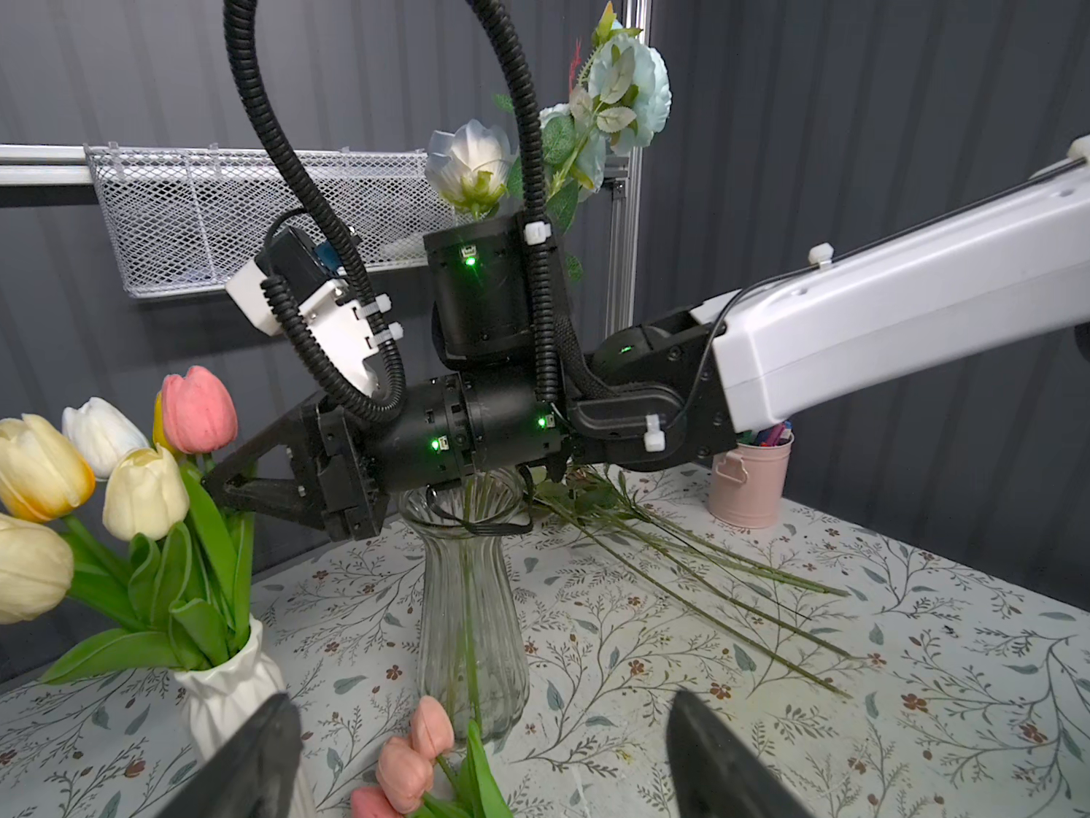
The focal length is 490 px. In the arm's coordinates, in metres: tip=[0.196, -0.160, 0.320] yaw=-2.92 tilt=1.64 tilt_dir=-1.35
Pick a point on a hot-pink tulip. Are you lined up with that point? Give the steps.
Hot-pink tulip: at (198, 406)
Spot straight below the gripper: below the picture
Offset right in the picture ≈ -0.146 m
Offset up in the picture ≈ 0.173 m
Picture right, in the arm's axes = (cos(yaw), sin(yaw)) = (cos(-2.92), sin(-2.92)) = (-0.976, -0.220)
Picture up, in the arm's axes = (-sin(yaw), cos(yaw)) = (0.220, -0.976)
Move = offset right · picture right + offset up · picture up = -0.146 · (-0.976, -0.220) + 0.173 · (0.220, -0.976) = (0.181, -0.137) m
Goal = tip + move = (0.196, -0.160) + (0.181, -0.137) = (0.377, -0.297) m
Distance to move = √(0.181² + (-0.137)²) = 0.227 m
Lined up (within 0.02 m)? 0.227 ≥ 0.02, so no
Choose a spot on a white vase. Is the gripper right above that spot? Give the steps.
White vase: at (227, 691)
Spot straight below the gripper: below the picture
Offset right in the picture ≈ -0.160 m
Offset up in the picture ≈ 0.144 m
Picture right, in the arm's axes = (cos(yaw), sin(yaw)) = (cos(-2.92), sin(-2.92)) = (-0.976, -0.220)
Picture up, in the arm's axes = (-sin(yaw), cos(yaw)) = (0.220, -0.976)
Move = offset right · picture right + offset up · picture up = -0.160 · (-0.976, -0.220) + 0.144 · (0.220, -0.976) = (0.188, -0.105) m
Goal = tip + move = (0.196, -0.160) + (0.188, -0.105) = (0.384, -0.265) m
Distance to move = √(0.188² + (-0.105)²) = 0.215 m
Lined up (within 0.02 m)? 0.215 ≥ 0.02, so no
